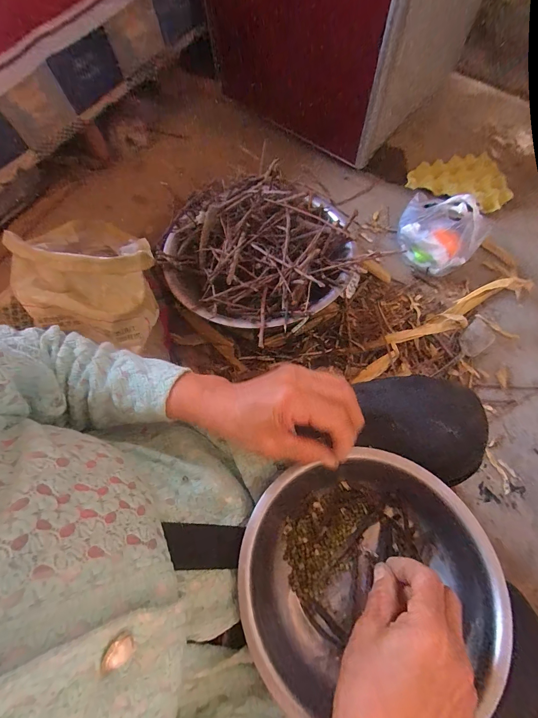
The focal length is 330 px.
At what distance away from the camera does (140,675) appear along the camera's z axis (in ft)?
0.60

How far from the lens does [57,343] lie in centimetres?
31.0

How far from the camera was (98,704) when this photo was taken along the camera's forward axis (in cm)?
16.3

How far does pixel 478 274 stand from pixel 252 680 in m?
0.89

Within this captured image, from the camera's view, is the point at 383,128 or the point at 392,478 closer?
the point at 392,478

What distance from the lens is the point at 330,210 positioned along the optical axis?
2.418 ft

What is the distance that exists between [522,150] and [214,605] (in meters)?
1.26

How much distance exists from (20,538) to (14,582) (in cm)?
1.8

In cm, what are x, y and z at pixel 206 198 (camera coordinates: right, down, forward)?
(-13.4, -34.7, 72.0)

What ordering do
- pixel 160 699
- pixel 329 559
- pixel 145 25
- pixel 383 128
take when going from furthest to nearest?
pixel 383 128, pixel 145 25, pixel 329 559, pixel 160 699

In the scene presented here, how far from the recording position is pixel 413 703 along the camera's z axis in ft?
0.61

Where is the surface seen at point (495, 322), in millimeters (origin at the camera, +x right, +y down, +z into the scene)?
(522, -83, 768)

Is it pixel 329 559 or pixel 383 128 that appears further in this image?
pixel 383 128

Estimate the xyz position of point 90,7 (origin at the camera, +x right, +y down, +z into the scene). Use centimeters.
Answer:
(-31.4, -61.8, 58.6)

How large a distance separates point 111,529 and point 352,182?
960 millimetres

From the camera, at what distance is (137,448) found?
31.8cm

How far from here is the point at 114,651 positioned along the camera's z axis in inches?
6.79

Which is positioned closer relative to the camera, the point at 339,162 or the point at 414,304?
the point at 414,304

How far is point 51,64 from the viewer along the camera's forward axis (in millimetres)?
662

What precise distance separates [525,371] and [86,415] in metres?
0.89

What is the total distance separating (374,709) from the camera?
187 millimetres

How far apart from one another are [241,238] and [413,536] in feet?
1.95

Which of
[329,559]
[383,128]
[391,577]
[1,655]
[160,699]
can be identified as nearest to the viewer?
[1,655]
